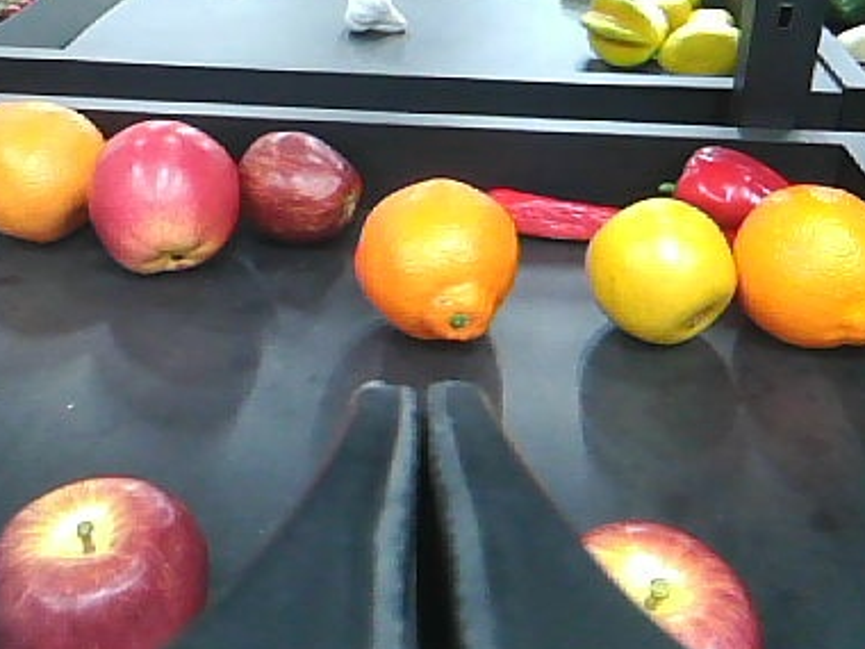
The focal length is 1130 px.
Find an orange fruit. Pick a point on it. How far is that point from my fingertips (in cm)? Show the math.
Where the fingertips would meet: pixel (429, 468), depth ≈ 12.0 cm
Orange fruit: pixel (435, 263), depth ≈ 60.6 cm
Forward = object depth - fingertip depth = 60.6 - 12.0 = 48.6 cm
Right of the fingertips ≈ 0.4 cm
Down from the fingertips ≈ 1.1 cm
Straight-line distance = √(forward² + right² + down²) = √(48.6² + 0.4² + 1.1²) = 48.6 cm
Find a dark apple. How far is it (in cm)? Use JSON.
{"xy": [96, 577], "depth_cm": 38.2}
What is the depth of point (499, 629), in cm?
7.4
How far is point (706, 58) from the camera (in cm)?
102.9
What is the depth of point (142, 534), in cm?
39.6
